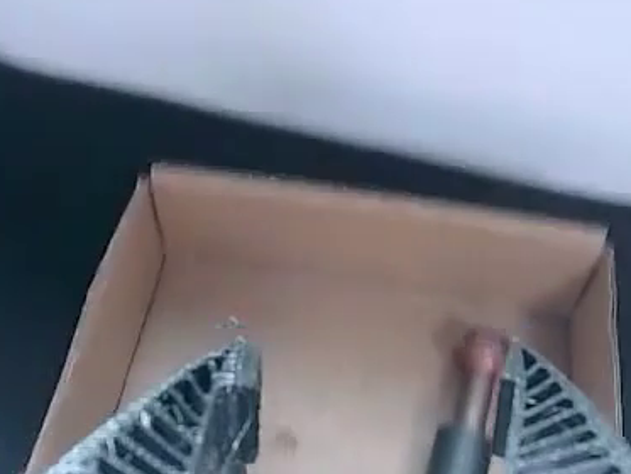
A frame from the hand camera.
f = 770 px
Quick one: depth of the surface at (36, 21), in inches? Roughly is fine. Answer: 12 in.
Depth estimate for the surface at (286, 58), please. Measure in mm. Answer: 293 mm.
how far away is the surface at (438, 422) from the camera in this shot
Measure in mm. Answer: 258 mm.
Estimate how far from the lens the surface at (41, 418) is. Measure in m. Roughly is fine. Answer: 0.26 m.
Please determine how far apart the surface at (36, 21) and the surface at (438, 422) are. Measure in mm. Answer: 222 mm.
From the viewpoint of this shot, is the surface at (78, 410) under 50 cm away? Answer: Yes.
